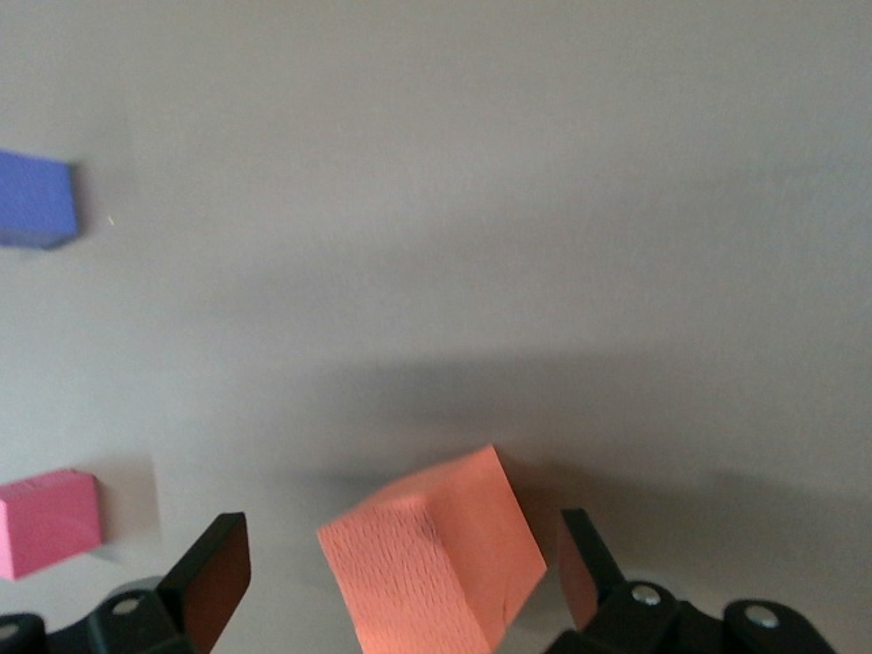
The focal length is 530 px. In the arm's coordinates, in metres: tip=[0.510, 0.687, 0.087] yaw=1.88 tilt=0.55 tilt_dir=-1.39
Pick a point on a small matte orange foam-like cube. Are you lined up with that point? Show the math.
Small matte orange foam-like cube: pixel (438, 562)
Spot straight below the gripper: (516, 451)
Error right in the image ≈ -0.003 m
Error up in the image ≈ -0.024 m
Image right, in the arm's axes = (cos(yaw), sin(yaw)) = (cos(1.88), sin(1.88)) = (-0.304, 0.953)
Image up, in the arm's axes = (-sin(yaw), cos(yaw)) = (-0.953, -0.304)
Move = error right × image right + error up × image up = -0.003 × (-0.304, 0.953) + (-0.024) × (-0.953, -0.304) = (0.024, 0.004) m
New position = tip + move = (0.510, 0.687) + (0.024, 0.004) = (0.534, 0.691) m
Length of the move = √(0.024² + 0.004²) = 0.024 m
Lined up (within 0.02 m)? 0.024 ≥ 0.02, so no
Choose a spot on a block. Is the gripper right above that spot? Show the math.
Block: pixel (49, 514)
Spot straight below the gripper: (516, 451)
Error right in the image ≈ -0.371 m
Error up in the image ≈ -0.091 m
Image right, in the arm's axes = (cos(yaw), sin(yaw)) = (cos(1.88), sin(1.88)) = (-0.304, 0.953)
Image up, in the arm's axes = (-sin(yaw), cos(yaw)) = (-0.953, -0.304)
Move = error right × image right + error up × image up = -0.371 × (-0.304, 0.953) + (-0.091) × (-0.953, -0.304) = (0.200, -0.326) m
New position = tip + move = (0.510, 0.687) + (0.200, -0.326) = (0.710, 0.361) m
Length of the move = √(0.200² + (-0.326)²) = 0.382 m
Lined up (within 0.02 m)? 0.382 ≥ 0.02, so no
